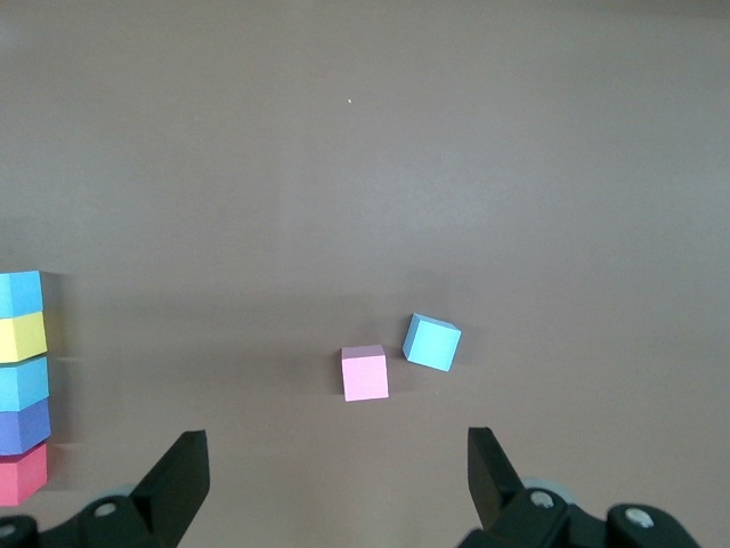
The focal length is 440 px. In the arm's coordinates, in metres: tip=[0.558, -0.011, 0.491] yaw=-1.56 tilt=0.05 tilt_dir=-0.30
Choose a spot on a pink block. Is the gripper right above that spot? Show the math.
Pink block: pixel (363, 362)
Spot straight below the gripper: (352, 293)
Offset right in the picture ≈ 0.015 m
Offset up in the picture ≈ -0.089 m
Picture right, in the arm's axes = (cos(yaw), sin(yaw)) = (cos(-1.56), sin(-1.56)) = (0.011, -1.000)
Picture up, in the arm's axes = (-sin(yaw), cos(yaw)) = (1.000, 0.011)
Move = offset right · picture right + offset up · picture up = 0.015 · (0.011, -1.000) + (-0.089) · (1.000, 0.011) = (-0.089, -0.016) m
New position = tip + move = (0.558, -0.011) + (-0.089, -0.016) = (0.469, -0.027) m
Length of the move = √((-0.089)² + (-0.016)²) = 0.090 m
Lined up (within 0.02 m)? 0.090 ≥ 0.02, so no
